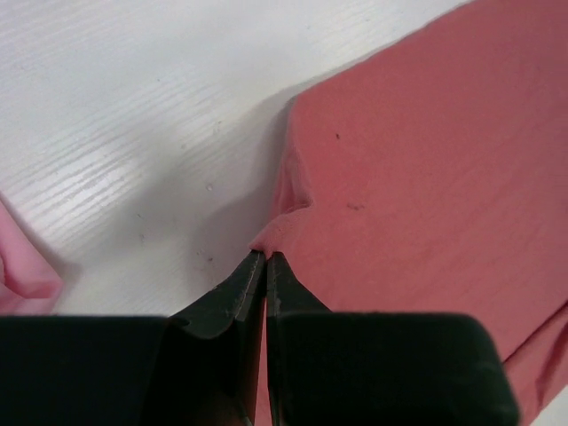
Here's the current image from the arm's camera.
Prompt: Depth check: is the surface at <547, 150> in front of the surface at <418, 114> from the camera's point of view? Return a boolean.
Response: false

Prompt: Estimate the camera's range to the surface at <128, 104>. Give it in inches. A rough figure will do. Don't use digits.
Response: eight inches

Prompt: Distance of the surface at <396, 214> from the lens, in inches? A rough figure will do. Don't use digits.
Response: ten inches

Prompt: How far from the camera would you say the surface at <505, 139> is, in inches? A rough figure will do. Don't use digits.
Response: eleven inches

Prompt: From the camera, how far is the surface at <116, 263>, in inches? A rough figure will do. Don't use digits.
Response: eight inches

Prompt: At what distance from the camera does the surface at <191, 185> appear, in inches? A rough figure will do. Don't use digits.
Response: eight inches

